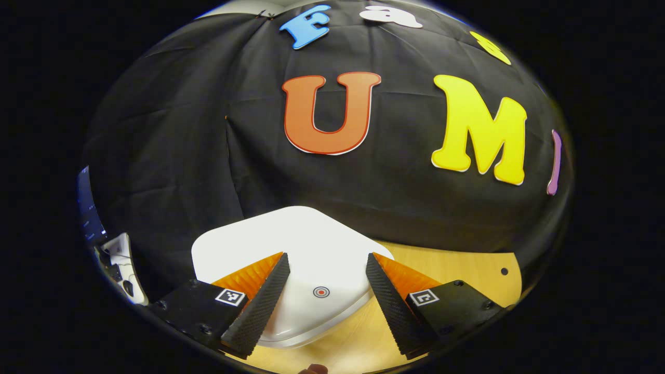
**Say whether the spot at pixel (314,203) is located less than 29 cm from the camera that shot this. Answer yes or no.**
No

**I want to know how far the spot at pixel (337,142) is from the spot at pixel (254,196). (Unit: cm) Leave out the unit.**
40.5

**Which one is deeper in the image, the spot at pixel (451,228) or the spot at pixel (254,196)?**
spot at pixel (254,196)

